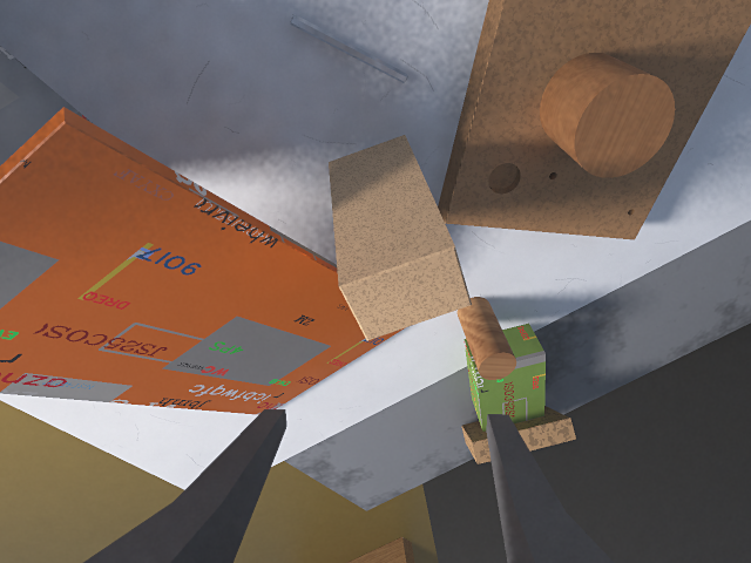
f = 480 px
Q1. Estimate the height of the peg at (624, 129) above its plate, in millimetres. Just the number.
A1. 43

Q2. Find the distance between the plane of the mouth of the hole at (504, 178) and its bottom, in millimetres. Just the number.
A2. 6

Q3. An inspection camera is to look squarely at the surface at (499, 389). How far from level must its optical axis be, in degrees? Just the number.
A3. 90

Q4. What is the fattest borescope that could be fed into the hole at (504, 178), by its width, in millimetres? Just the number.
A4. 19

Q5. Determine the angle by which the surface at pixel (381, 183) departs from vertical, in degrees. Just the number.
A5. 0

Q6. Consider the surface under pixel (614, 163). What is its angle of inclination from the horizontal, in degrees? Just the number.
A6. 0

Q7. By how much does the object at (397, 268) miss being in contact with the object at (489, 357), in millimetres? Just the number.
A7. 105

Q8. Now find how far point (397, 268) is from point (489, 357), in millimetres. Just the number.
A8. 152

